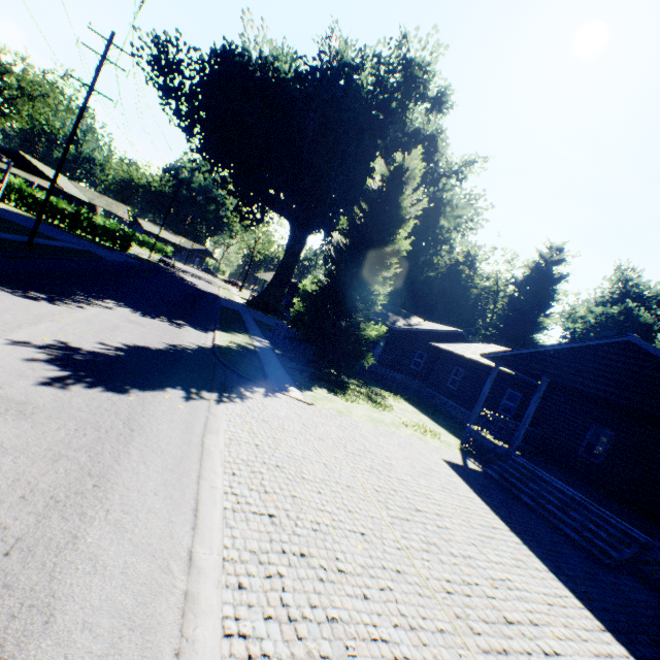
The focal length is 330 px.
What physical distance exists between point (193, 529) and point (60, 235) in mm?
35714

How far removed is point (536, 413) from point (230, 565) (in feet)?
64.1

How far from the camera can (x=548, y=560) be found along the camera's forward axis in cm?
777

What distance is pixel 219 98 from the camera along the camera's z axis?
1305 inches

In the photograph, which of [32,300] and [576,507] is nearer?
[32,300]

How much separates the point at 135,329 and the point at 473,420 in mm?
15223

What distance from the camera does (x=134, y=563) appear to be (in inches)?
134

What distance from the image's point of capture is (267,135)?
115 feet

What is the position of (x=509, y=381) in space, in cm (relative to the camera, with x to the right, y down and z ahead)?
(1132, 321, 2075)

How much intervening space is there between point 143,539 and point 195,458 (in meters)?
1.95

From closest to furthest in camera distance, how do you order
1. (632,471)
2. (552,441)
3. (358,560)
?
1. (358,560)
2. (632,471)
3. (552,441)

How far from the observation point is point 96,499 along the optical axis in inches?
156

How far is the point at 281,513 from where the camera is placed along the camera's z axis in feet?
16.9

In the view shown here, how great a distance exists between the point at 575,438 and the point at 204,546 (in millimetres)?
18657

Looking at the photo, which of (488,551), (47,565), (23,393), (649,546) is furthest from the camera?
(649,546)

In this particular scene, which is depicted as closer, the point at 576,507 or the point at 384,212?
the point at 576,507

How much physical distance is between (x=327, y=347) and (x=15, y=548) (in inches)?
666

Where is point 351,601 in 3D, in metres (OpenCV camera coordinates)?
(0.26, 3.35, 4.06)

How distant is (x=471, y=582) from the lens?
564 cm

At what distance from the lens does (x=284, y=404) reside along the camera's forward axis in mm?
10320

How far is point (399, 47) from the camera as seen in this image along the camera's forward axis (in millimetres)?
39000

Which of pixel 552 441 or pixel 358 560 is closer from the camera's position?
pixel 358 560

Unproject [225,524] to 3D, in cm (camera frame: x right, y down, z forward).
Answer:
(-142, 263, 446)
